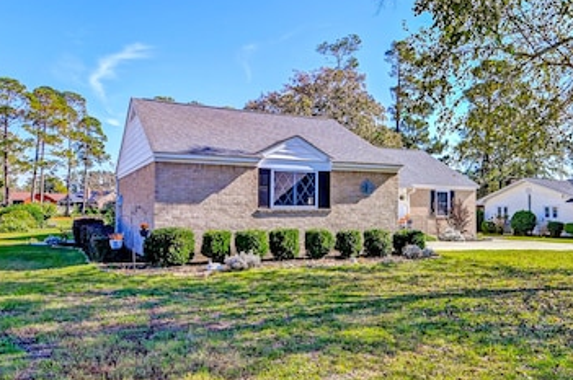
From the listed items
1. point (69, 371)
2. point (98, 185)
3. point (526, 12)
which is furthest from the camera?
point (98, 185)

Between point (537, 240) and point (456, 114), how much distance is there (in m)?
16.1

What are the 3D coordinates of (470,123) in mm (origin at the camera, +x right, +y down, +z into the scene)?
(4130, -1495, 10339)

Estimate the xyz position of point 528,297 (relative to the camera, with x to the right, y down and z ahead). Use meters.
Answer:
(4.34, 1.92, 8.37)

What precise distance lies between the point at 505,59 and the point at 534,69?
83 centimetres

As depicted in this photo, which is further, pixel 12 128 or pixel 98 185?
pixel 98 185

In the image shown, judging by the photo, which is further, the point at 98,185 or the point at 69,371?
the point at 98,185

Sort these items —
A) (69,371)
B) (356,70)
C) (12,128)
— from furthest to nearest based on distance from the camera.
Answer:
1. (12,128)
2. (356,70)
3. (69,371)

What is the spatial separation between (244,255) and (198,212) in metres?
1.76

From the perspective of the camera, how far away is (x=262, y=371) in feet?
15.6

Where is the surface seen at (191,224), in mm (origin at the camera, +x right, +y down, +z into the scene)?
(-2433, 879, 12782)

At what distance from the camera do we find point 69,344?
5.69 meters

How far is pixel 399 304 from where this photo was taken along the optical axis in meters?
7.80

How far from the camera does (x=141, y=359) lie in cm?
514

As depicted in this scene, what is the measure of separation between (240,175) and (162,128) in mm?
2629

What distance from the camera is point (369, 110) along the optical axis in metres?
33.0

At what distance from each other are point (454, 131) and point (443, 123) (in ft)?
1.20

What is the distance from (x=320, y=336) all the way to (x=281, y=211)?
7.98 m

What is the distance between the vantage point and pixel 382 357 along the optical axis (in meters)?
5.10

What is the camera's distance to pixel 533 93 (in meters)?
9.97

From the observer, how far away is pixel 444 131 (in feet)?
34.8

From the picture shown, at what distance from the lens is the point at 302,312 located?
728 cm

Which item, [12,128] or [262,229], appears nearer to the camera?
[262,229]
